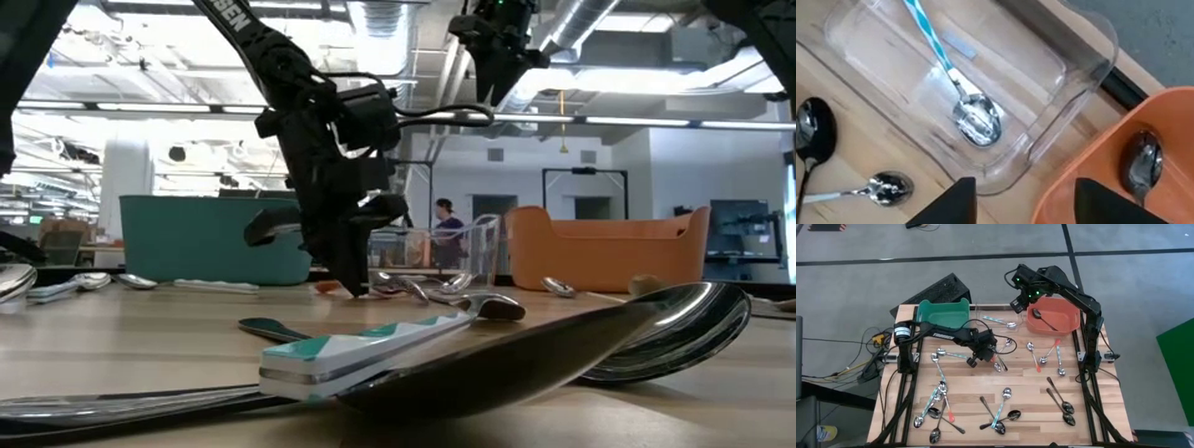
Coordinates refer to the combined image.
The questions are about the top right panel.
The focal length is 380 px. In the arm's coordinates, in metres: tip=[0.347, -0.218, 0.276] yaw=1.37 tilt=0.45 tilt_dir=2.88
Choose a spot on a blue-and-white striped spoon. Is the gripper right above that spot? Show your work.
Blue-and-white striped spoon: pixel (940, 56)
Where the gripper would land: (993, 174)
Offset right in the image ≈ -0.053 m
Offset up in the image ≈ 0.115 m
Image right, in the arm's axes = (cos(yaw), sin(yaw)) = (cos(1.37), sin(1.37)) = (0.199, 0.980)
Image up, in the arm's axes = (-sin(yaw), cos(yaw)) = (-0.980, 0.199)
Move = offset right × image right + offset up × image up = -0.053 × (0.199, 0.980) + 0.115 × (-0.980, 0.199) = (-0.123, -0.029) m
New position = tip + move = (0.347, -0.218) + (-0.123, -0.029) = (0.224, -0.247) m
Length of the move = √((-0.123)² + (-0.029)²) = 0.126 m
Lined up (within 0.02 m)? 0.126 ≥ 0.02, so no
